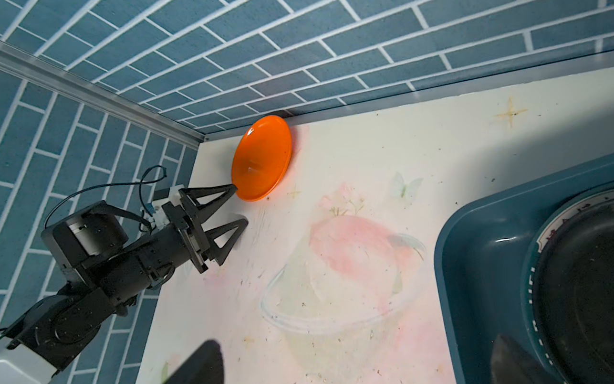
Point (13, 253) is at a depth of 61.7 centimeters.
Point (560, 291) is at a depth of 23.8 centimeters.
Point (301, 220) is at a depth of 51.0 centimeters.
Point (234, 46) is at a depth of 44.5 centimeters.
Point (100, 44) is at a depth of 52.0 centimeters.
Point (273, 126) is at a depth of 58.8 centimeters.
